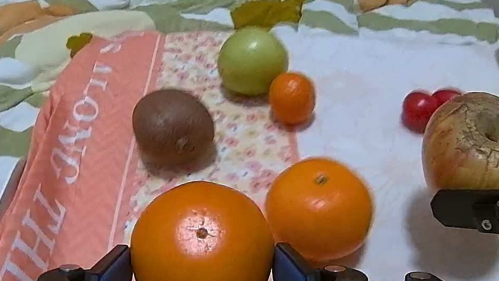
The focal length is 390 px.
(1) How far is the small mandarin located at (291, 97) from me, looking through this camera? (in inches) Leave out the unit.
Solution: 10.3
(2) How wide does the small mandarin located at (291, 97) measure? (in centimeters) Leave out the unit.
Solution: 3.4
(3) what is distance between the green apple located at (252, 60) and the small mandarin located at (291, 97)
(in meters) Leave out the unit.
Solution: 0.041
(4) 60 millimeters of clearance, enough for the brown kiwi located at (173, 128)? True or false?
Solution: true
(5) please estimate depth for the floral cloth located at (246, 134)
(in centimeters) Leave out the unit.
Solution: 27.6
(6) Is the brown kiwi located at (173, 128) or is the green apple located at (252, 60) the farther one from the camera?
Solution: green apple
